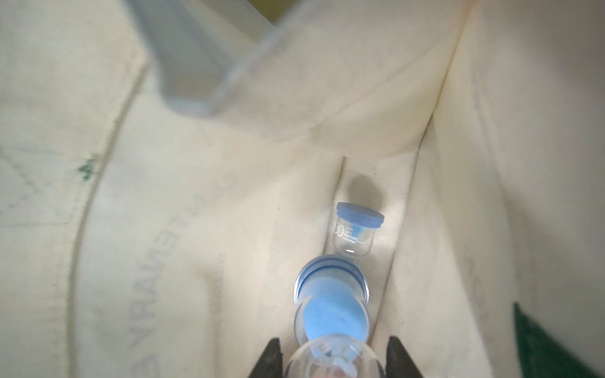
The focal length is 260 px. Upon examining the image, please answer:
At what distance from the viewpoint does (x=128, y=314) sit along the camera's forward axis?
0.12 metres

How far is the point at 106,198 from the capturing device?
0.11 metres

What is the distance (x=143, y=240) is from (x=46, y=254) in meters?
0.03

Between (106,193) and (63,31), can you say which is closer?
(63,31)

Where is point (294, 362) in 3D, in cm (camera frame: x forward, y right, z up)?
(7.6, -0.2, -4.9)

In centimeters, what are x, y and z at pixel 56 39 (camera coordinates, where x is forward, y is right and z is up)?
(9.1, -7.7, 4.4)

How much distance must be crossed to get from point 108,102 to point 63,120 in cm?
1.4

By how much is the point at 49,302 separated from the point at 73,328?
0.01 m

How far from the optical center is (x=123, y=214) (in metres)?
0.12

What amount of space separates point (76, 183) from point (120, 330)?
2.70 inches

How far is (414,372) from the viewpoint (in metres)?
0.07

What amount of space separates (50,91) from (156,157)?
35mm

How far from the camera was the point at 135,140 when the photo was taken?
109 millimetres

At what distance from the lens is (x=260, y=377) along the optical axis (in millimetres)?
74

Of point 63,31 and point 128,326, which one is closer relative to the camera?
point 63,31

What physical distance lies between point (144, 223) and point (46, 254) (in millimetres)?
33

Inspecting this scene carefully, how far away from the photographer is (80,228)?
114mm

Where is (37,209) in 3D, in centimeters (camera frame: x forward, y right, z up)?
(10.2, -9.6, -0.7)

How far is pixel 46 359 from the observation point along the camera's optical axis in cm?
11.2

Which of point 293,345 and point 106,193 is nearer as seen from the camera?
point 106,193

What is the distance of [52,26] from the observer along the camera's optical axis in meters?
0.09

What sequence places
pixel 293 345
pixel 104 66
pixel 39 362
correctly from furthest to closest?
pixel 293 345, pixel 39 362, pixel 104 66

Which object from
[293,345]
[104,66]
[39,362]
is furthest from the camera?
[293,345]
